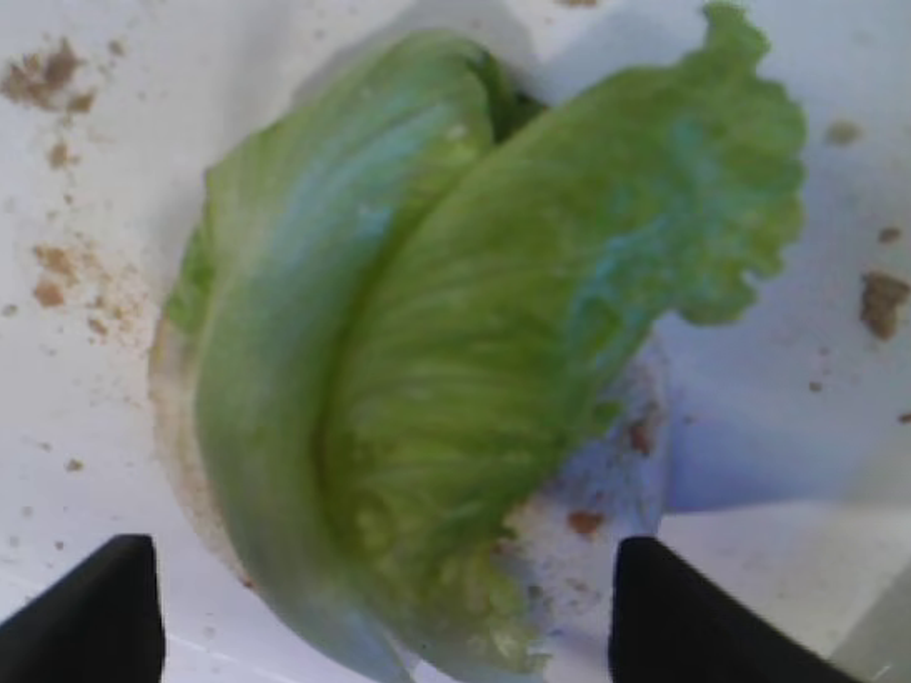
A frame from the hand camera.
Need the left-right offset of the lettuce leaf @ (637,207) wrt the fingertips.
right: 1.1 in

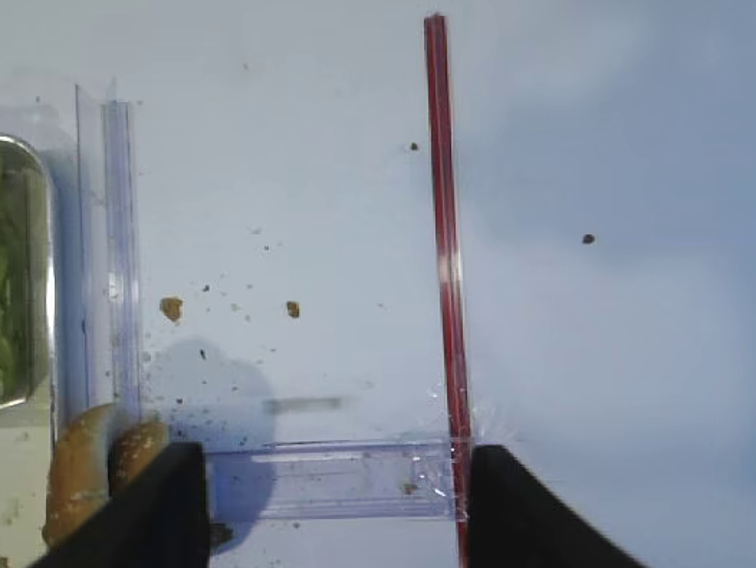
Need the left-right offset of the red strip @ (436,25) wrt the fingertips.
right: 2.0 in

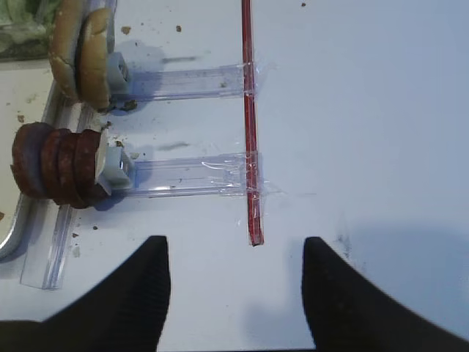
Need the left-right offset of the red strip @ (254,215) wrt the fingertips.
right: 0.7 in

